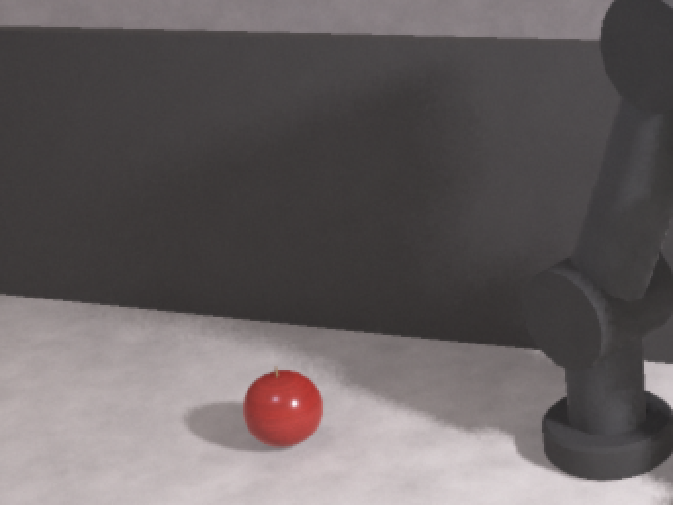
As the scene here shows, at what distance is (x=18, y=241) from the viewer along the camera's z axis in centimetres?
199.6

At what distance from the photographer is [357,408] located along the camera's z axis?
5.379ft

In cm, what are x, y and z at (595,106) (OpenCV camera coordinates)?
(25.5, -14.4, 155.7)

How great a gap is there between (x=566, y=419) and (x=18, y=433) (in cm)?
58.7

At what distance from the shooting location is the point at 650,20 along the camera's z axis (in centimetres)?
120.6

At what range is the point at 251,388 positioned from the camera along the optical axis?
156.9 cm

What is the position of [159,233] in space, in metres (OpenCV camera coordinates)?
(-0.206, -0.021, 1.886)

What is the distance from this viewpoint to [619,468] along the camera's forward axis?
56.35 inches

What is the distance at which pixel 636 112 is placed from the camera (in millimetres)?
1270

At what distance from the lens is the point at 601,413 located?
1441 millimetres

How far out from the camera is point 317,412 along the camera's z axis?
1.564 metres

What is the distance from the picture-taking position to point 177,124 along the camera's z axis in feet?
5.933

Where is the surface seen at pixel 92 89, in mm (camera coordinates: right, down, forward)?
(-274, -184, 1844)
